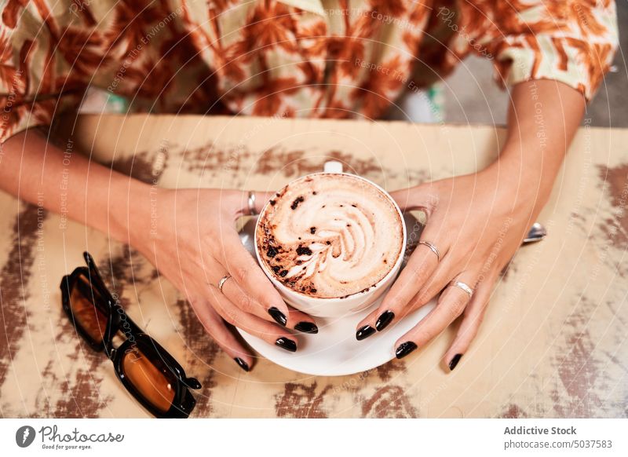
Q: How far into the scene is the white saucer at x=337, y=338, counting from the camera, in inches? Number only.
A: 18.2
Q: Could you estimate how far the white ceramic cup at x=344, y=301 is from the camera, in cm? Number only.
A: 42.3
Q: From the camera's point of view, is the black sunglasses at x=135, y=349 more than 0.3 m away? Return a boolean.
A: true
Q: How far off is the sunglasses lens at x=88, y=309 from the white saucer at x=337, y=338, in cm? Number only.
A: 20.4
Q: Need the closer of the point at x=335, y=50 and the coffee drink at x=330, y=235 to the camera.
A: coffee drink at x=330, y=235
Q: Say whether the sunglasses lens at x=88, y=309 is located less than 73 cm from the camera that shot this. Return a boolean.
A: true
